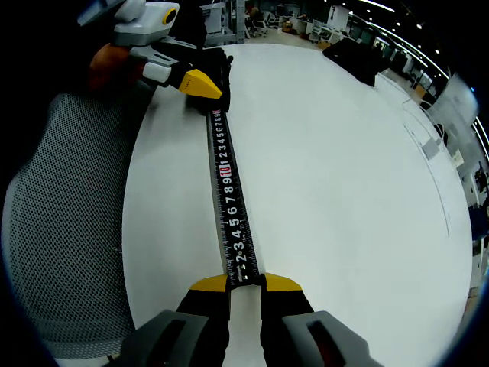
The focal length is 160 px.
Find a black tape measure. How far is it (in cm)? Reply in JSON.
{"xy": [237, 241], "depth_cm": 11.7}
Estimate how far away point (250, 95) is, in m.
0.218
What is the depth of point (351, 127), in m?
0.201
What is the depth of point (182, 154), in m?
0.171
